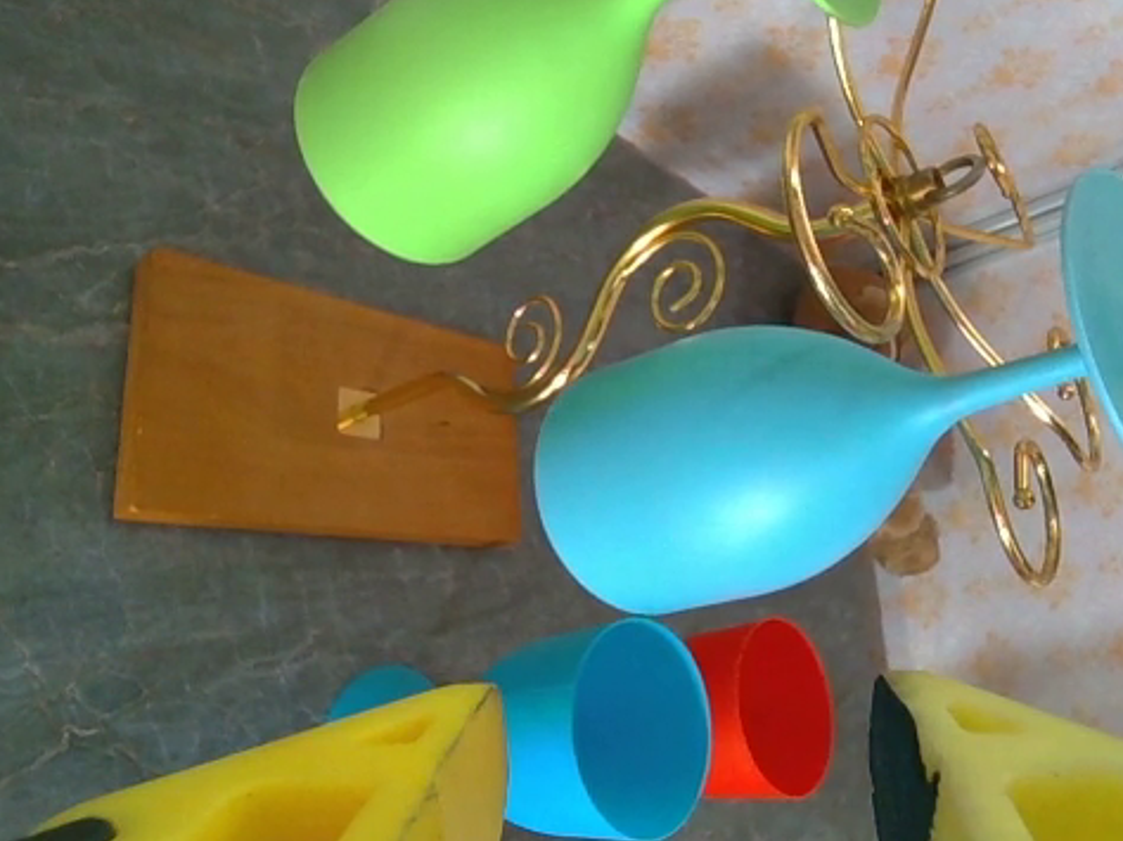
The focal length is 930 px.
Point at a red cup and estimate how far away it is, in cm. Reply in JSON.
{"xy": [764, 666], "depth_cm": 46.9}
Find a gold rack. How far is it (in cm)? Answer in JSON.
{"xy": [889, 212], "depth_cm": 30.0}
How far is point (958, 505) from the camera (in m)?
0.915
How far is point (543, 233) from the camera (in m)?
0.661
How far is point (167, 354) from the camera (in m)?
0.403
